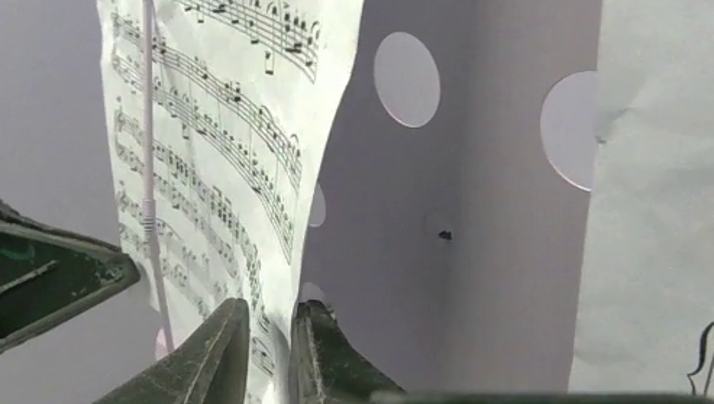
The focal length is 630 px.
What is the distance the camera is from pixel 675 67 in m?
0.087

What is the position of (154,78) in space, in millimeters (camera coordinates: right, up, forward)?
(-64, 39, 196)

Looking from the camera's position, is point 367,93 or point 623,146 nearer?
point 623,146

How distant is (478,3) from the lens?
0.395 ft

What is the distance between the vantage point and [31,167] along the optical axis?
1.949ft

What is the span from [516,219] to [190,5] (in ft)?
0.323

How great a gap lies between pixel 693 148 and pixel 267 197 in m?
0.089

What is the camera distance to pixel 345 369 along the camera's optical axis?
0.097m

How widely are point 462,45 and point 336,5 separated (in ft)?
0.088

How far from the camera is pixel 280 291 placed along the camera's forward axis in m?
0.144

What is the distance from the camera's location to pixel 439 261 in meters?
0.154

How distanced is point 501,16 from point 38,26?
1.798ft

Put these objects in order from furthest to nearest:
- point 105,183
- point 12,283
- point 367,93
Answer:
point 105,183
point 12,283
point 367,93

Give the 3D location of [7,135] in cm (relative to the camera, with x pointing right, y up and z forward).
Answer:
(-33.2, 6.4, 57.0)

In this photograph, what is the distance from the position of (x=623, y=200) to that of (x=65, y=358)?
741mm

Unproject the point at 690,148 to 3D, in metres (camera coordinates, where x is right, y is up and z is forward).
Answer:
(0.044, 0.007, 0.089)

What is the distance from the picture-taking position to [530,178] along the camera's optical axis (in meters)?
0.121

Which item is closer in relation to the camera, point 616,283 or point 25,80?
point 616,283

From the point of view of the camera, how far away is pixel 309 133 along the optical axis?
12.8cm

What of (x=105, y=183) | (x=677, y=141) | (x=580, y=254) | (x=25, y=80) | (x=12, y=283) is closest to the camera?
(x=677, y=141)

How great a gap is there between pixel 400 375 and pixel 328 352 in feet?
0.287

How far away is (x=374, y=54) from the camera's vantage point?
0.502ft

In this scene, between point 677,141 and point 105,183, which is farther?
point 105,183
